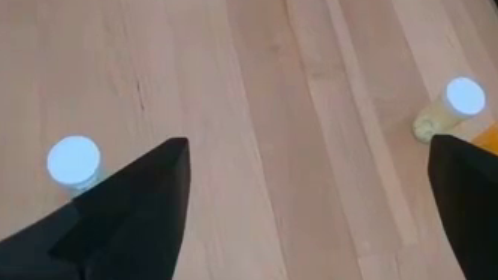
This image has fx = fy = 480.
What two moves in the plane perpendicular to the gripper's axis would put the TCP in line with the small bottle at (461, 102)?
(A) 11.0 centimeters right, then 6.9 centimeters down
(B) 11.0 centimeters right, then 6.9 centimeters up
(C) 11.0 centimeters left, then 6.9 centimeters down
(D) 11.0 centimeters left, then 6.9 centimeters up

A

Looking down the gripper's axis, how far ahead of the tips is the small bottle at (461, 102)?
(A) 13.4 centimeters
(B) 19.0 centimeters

B

